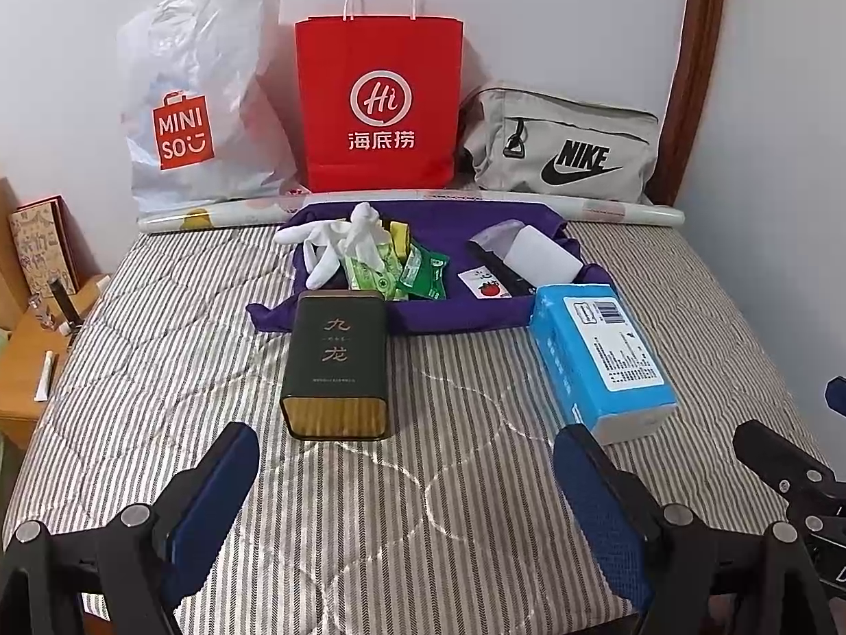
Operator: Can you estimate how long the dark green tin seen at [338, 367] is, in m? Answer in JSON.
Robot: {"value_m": 0.13}
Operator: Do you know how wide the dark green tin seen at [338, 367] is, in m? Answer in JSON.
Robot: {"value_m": 0.08}
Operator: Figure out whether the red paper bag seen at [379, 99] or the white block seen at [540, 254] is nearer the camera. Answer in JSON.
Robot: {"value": "white block"}
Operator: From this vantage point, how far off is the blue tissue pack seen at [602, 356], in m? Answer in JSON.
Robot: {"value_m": 0.33}
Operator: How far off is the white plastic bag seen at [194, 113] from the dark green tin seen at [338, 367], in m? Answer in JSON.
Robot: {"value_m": 0.40}
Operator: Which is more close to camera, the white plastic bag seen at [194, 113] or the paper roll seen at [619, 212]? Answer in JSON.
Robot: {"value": "white plastic bag"}
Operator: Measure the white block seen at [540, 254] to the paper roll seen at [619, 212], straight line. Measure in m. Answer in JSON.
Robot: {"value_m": 0.26}
